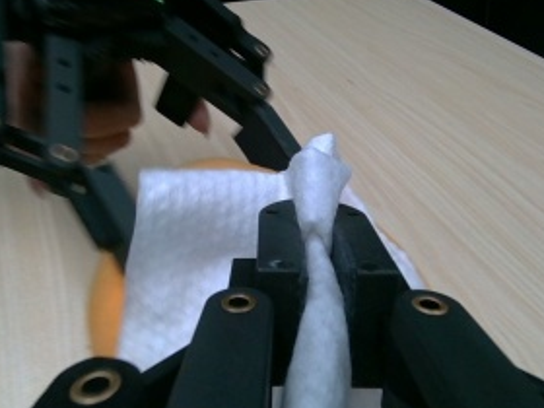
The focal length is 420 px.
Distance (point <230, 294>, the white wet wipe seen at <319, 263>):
25 millimetres
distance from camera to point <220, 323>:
65 millimetres
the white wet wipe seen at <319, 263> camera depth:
89 millimetres
